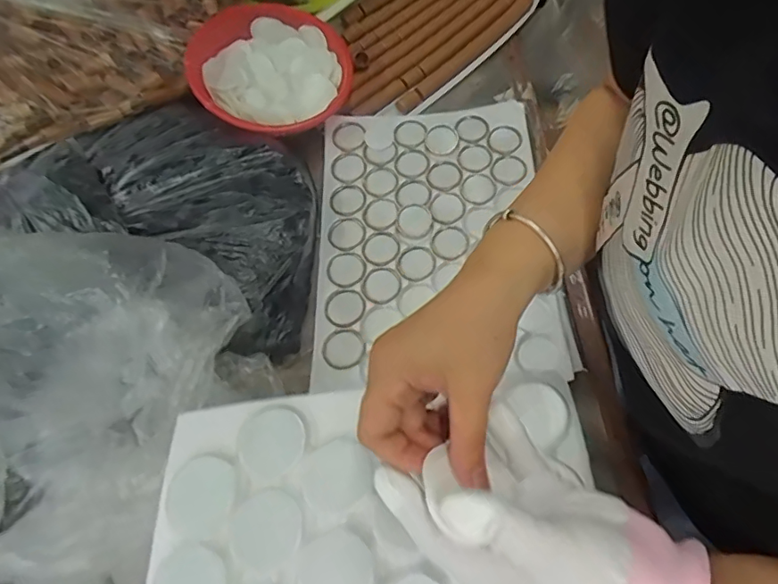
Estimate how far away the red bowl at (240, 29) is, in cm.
82.2
